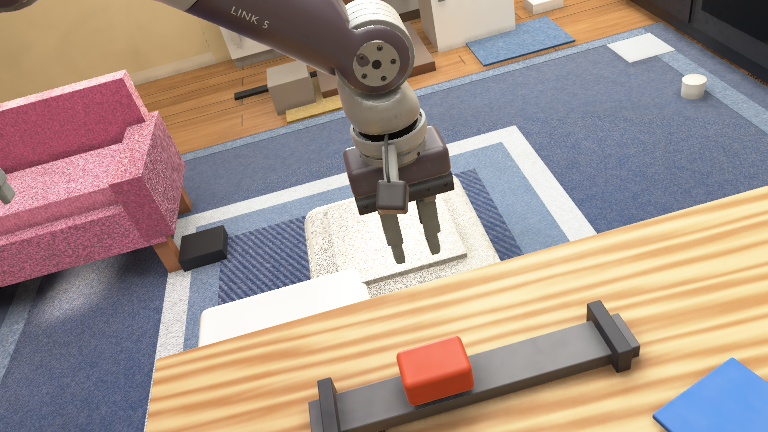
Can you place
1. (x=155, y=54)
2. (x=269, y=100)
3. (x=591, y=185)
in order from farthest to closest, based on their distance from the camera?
(x=155, y=54)
(x=269, y=100)
(x=591, y=185)

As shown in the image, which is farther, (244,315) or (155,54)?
(155,54)

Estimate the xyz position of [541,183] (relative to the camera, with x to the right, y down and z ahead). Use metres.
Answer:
(0.625, -0.129, 2.297)

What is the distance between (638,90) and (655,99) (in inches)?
4.27

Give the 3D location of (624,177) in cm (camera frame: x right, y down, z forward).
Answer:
(93.0, -14.9, 223.6)

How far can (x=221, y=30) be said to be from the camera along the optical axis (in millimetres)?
3675

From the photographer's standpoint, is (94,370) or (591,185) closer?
(94,370)

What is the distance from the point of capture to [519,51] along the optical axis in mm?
3213

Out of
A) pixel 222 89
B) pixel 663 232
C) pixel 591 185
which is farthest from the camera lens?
pixel 222 89

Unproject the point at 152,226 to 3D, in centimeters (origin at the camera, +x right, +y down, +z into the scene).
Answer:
(-86.5, 3.9, 216.1)

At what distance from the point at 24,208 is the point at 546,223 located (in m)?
1.897

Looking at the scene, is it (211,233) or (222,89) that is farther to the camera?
(222,89)

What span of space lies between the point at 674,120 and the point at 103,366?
243.7 cm

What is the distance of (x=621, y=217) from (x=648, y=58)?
1212 mm

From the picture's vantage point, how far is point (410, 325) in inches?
35.28

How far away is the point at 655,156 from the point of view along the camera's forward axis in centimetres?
229.4

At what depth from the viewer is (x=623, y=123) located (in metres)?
2.503

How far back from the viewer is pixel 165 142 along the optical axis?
239.5 centimetres

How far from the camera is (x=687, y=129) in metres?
2.383

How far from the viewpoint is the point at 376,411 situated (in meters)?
0.766

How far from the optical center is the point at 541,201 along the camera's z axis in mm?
2211

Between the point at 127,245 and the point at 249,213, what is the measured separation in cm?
52.7

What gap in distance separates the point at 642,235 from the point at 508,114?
187.7 centimetres
